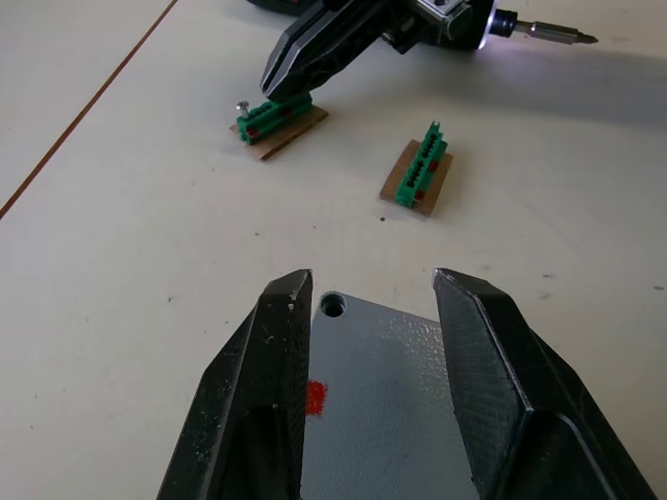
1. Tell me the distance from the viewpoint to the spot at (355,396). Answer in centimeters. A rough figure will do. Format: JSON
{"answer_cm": 11}
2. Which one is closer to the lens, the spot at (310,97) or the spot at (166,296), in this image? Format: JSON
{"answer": "spot at (166,296)"}
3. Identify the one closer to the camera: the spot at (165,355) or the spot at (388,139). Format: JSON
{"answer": "spot at (165,355)"}
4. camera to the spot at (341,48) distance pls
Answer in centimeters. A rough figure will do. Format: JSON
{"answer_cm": 21}
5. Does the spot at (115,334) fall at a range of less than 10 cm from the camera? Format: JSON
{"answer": false}
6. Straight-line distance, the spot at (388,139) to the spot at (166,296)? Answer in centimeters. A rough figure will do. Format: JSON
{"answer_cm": 15}
